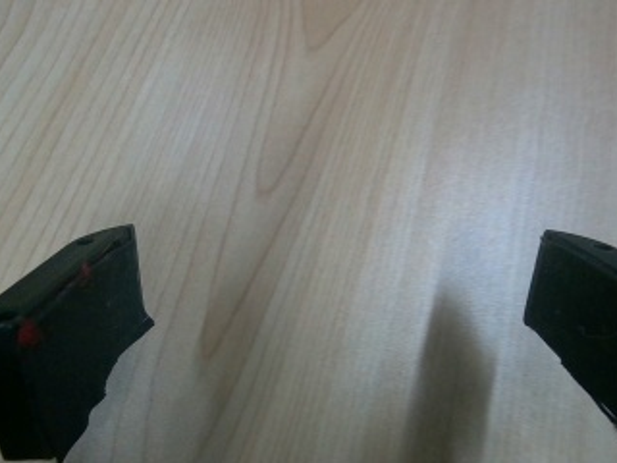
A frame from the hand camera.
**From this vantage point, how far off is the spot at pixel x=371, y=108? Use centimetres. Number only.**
14.2

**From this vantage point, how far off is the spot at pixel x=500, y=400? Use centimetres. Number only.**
11.3

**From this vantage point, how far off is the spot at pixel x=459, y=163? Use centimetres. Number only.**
13.6

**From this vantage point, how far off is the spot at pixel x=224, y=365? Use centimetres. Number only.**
11.5

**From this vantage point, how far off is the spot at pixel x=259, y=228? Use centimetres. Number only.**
12.8

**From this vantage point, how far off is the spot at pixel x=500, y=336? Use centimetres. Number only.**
11.9

